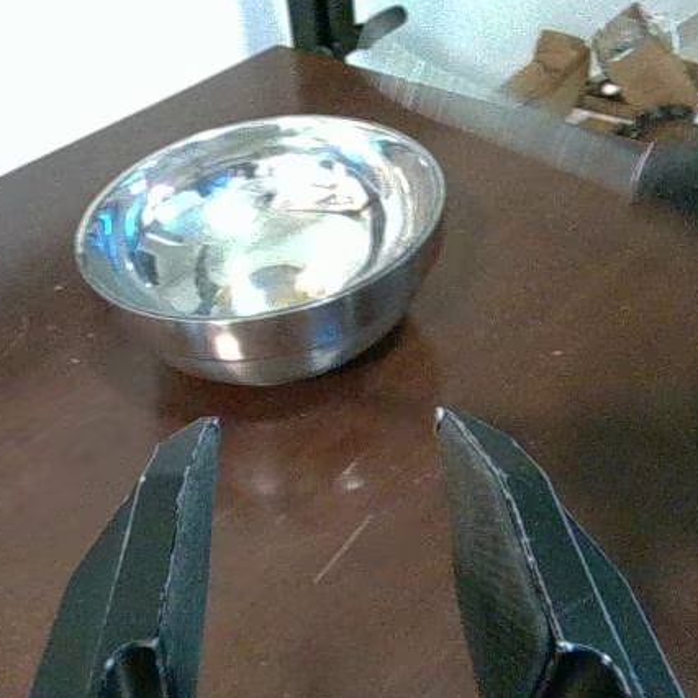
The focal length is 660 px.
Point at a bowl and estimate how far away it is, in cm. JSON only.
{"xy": [264, 236], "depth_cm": 33.9}
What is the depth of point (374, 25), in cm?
86.9
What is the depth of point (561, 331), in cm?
29.2
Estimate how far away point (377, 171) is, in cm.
32.3
